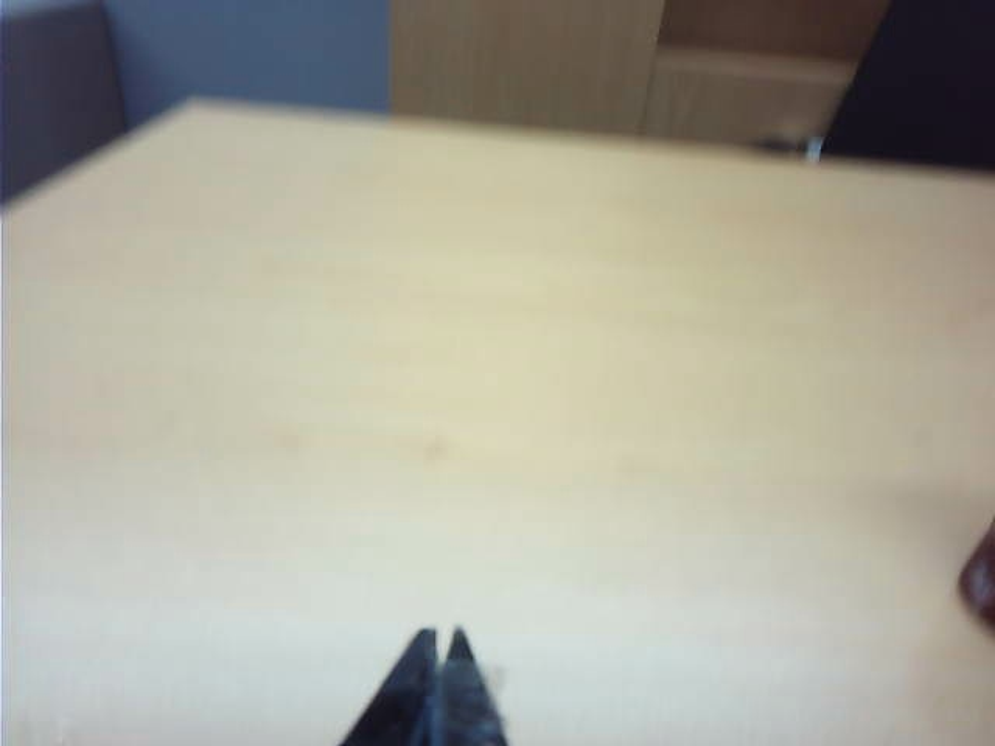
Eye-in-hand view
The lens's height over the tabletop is 220 mm.
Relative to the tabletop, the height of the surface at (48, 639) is 0 mm.
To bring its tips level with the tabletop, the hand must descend 136 mm.
